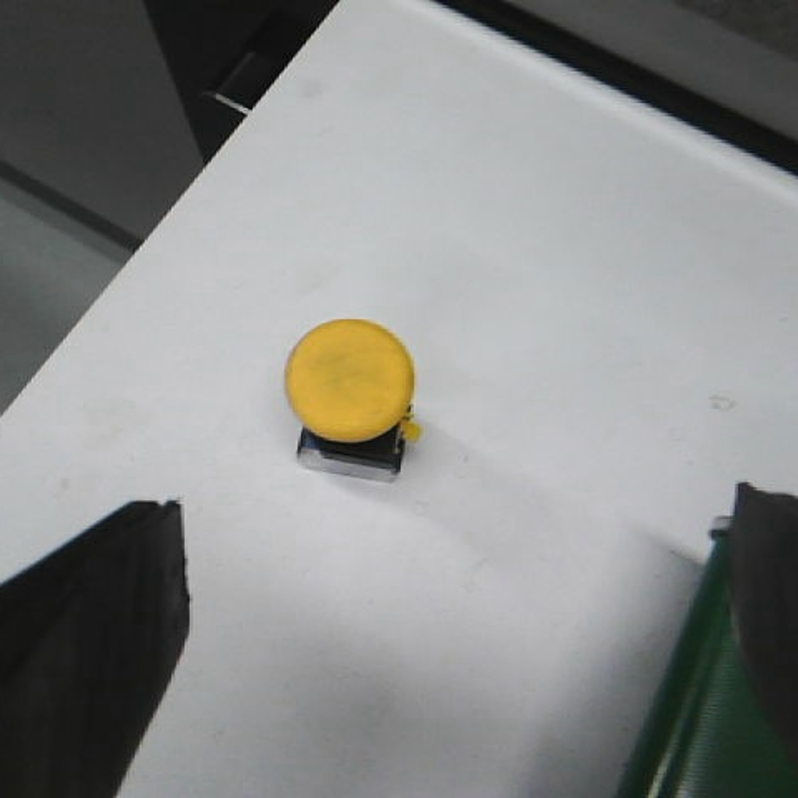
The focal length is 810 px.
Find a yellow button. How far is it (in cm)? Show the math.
Position in the image: (349, 369)
Endpoints: (286, 380), (413, 380)
Size in pixels = 413 − 286 = 127 px
Physical size ≈ 3.6 cm
Distance from the camera = focal length × physical size ÷ size in pixels = 810 × 3.6 ÷ 127 = 23.0 cm
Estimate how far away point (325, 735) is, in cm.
26.9
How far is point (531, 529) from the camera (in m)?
0.30
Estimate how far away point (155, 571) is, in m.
0.10
